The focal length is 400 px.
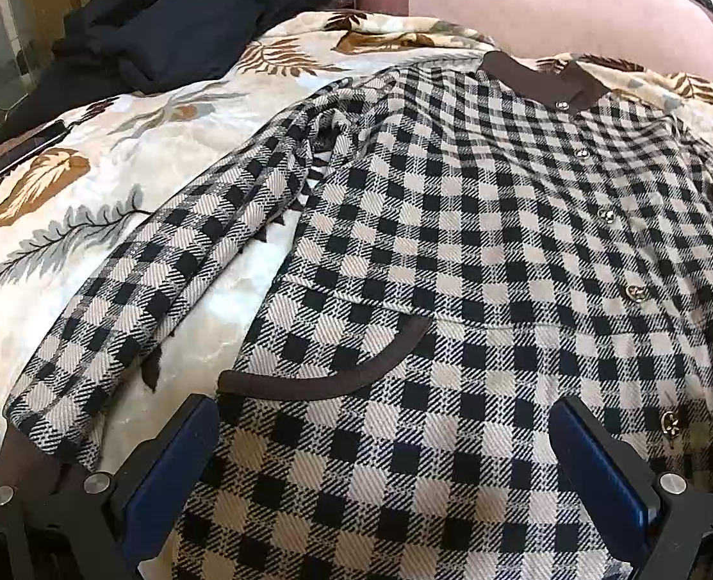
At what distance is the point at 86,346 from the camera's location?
15.9 cm

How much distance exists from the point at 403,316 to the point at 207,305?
10.9 cm

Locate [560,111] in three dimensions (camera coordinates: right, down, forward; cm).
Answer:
(22.1, -19.7, 36.0)

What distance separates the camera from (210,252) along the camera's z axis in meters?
0.213

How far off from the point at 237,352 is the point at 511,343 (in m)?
0.140

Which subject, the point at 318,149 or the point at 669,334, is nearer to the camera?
the point at 669,334

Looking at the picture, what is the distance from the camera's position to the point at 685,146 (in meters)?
0.310

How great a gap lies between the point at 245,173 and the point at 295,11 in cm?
44.7

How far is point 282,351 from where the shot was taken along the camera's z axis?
189mm

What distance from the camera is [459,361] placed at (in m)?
0.187

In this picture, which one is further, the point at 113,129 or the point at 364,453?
the point at 113,129

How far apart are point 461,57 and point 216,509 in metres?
0.590

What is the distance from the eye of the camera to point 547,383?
0.575 feet

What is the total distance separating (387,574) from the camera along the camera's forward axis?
12.9 cm

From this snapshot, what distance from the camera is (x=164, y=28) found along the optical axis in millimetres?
388

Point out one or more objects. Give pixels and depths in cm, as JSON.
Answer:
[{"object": "brown-trimmed pocket", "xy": [330, 374], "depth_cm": 18.2}, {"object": "large black-and-cream checked jacket", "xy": [451, 251], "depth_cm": 23.3}, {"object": "leaf-patterned blanket", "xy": [86, 187], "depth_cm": 29.1}, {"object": "brown collar", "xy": [541, 78], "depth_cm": 39.8}]

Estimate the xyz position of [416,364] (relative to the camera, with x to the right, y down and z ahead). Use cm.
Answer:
(2.8, 3.5, 18.5)

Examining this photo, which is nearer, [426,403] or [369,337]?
[426,403]
